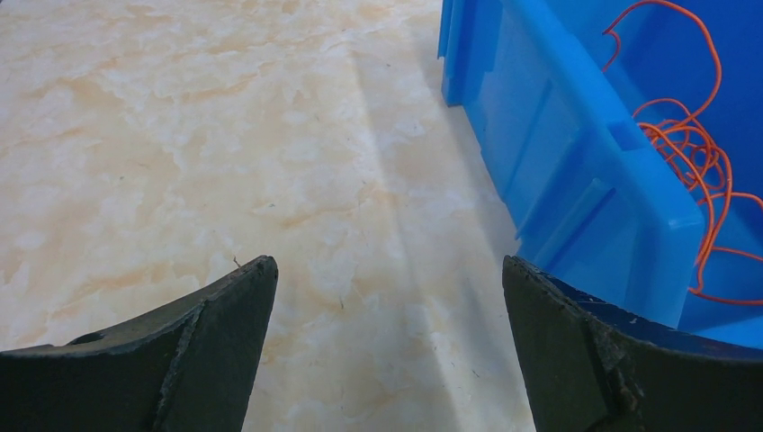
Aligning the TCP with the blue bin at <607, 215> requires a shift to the right.
